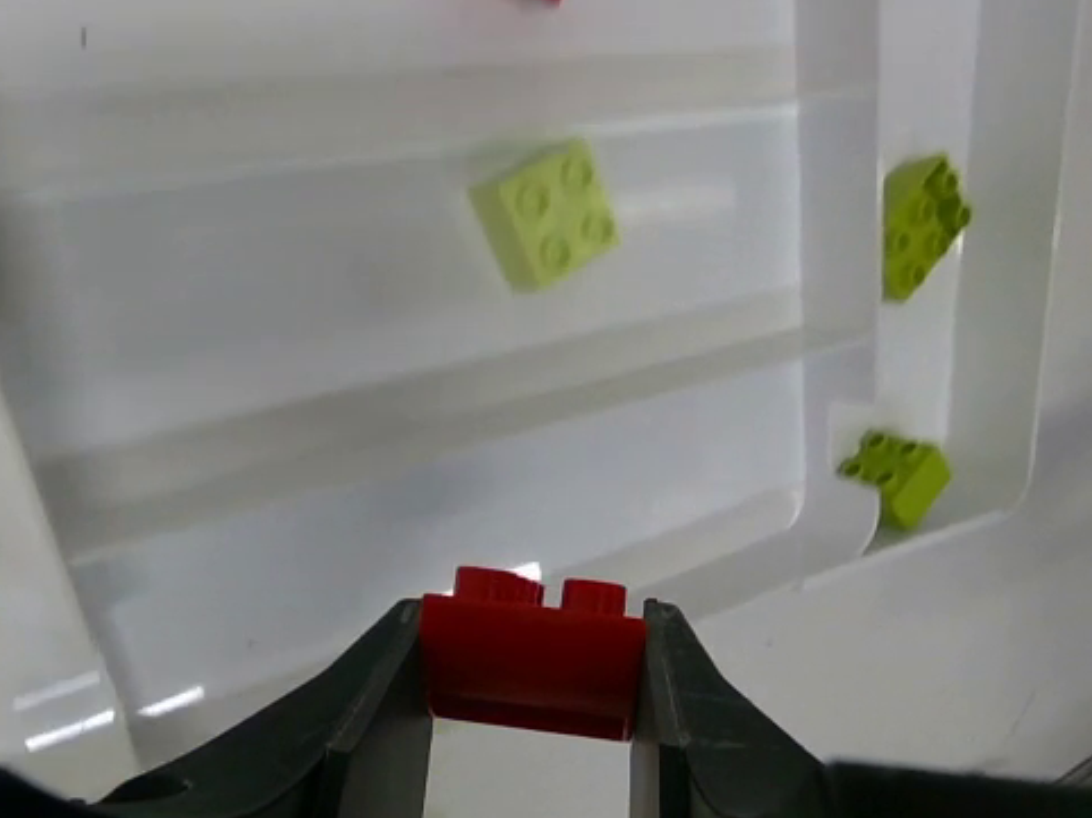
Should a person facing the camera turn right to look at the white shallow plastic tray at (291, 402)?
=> yes
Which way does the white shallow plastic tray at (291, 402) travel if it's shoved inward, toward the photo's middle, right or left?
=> right
